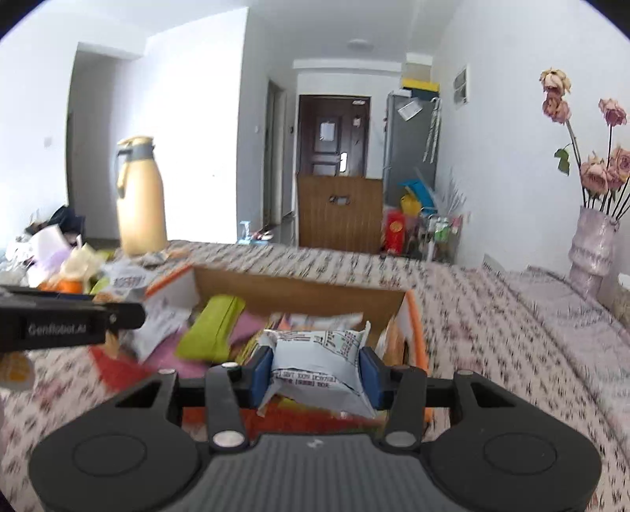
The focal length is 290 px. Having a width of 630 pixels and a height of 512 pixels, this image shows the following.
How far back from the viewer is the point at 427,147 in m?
2.65

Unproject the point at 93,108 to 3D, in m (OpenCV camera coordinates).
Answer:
(-2.901, -2.301, 2.456)

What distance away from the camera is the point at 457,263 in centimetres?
192.9

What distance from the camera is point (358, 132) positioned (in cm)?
423.2

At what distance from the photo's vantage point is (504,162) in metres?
1.19

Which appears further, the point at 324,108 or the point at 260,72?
the point at 324,108

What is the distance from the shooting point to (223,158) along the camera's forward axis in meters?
2.59

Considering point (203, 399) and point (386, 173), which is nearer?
point (203, 399)

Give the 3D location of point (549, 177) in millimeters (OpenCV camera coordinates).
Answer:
(888, -407, 791)

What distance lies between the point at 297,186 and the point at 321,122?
3787 millimetres

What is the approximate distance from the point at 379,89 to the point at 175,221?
142.49 inches

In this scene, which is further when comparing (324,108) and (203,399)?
(324,108)

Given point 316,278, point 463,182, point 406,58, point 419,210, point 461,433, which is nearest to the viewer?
point 461,433

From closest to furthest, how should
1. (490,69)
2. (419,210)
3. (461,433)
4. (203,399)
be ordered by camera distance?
(461,433), (203,399), (490,69), (419,210)

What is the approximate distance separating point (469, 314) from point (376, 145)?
14.666 feet

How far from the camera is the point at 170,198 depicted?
9.262 ft

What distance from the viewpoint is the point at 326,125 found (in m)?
4.27

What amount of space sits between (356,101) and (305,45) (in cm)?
131.6

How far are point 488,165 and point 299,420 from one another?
175.9cm

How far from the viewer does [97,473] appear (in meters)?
0.04

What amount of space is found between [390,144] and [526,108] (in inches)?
77.72

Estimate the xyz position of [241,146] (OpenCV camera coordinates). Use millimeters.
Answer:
(-751, -1398, 2677)

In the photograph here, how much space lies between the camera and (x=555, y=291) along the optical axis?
1.731 feet
